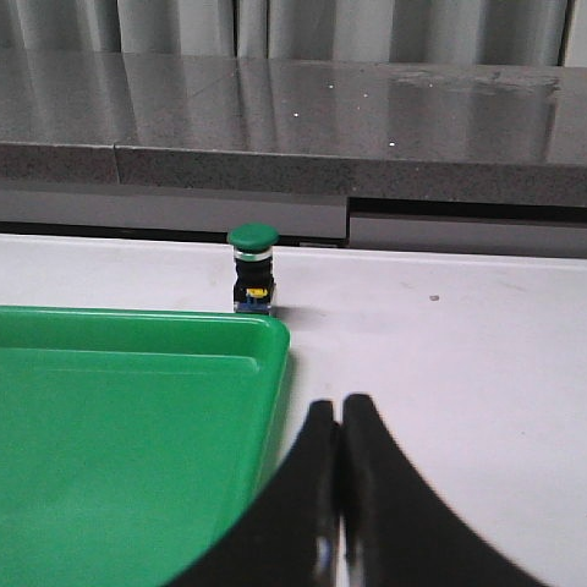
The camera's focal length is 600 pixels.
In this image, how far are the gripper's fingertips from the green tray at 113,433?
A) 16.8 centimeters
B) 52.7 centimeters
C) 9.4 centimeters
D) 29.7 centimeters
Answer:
D
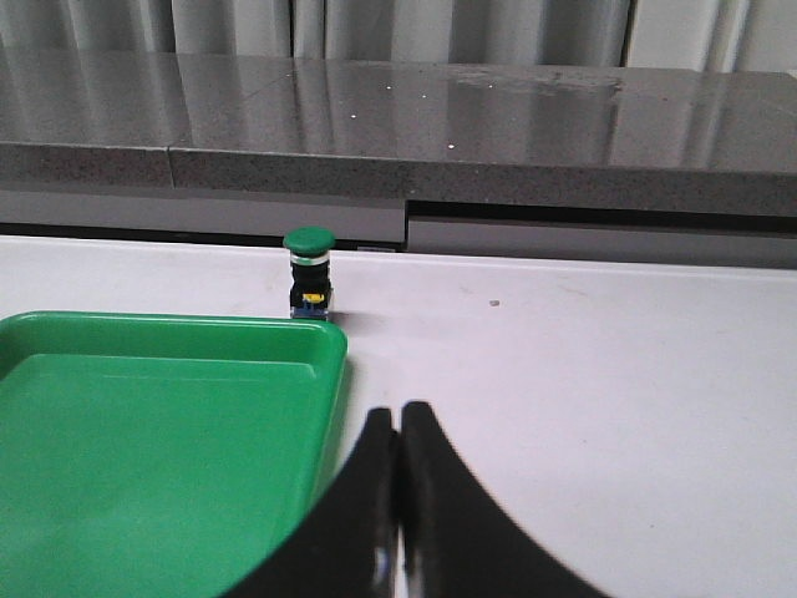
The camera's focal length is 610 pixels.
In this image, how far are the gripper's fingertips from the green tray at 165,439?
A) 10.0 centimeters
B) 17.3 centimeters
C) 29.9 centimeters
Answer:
C
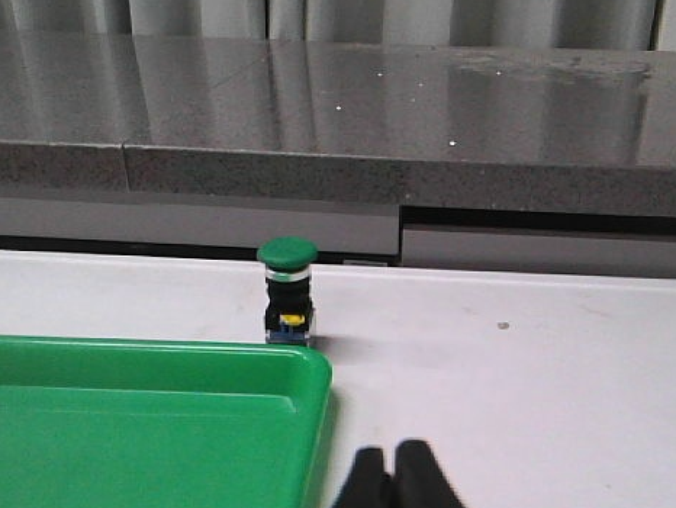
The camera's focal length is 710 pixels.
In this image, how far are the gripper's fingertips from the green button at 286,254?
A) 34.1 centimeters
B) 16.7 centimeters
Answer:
A
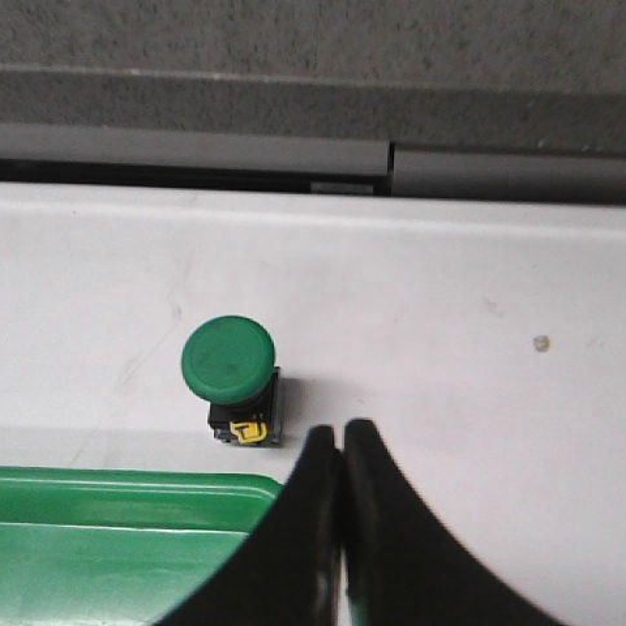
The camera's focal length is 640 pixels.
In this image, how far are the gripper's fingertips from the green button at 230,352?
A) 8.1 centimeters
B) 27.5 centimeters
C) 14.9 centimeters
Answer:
C
